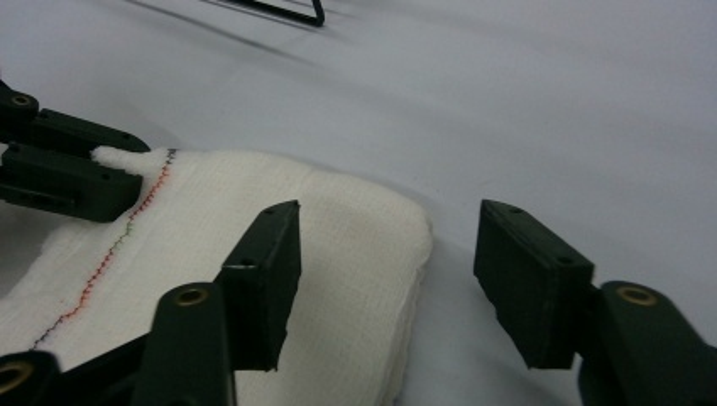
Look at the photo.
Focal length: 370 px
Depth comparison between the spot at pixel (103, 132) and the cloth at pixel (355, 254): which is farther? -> It's the spot at pixel (103, 132).
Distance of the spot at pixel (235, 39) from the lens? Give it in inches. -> It's 8.3 inches away.
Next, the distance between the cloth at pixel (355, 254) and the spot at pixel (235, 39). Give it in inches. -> About 6.8 inches.
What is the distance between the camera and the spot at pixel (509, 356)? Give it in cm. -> I'd say 10.7 centimetres.
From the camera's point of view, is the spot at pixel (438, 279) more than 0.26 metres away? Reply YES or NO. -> NO
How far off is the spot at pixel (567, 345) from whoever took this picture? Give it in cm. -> The camera is 7.0 centimetres from the spot at pixel (567, 345).
